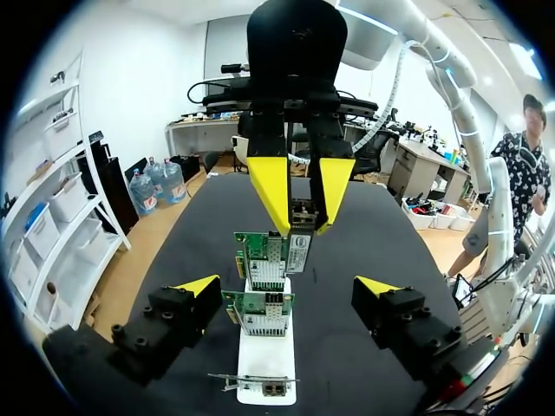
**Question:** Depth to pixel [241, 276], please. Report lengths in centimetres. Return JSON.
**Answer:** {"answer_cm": 25.3}

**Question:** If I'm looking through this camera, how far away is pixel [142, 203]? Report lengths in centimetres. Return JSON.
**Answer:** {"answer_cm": 145.4}

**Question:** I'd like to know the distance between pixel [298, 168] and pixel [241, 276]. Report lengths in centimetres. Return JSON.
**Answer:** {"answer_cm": 227.7}

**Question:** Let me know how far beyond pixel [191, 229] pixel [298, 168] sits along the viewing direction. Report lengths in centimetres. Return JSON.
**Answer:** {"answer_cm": 200.6}

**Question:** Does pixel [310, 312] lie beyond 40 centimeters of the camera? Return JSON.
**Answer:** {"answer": false}

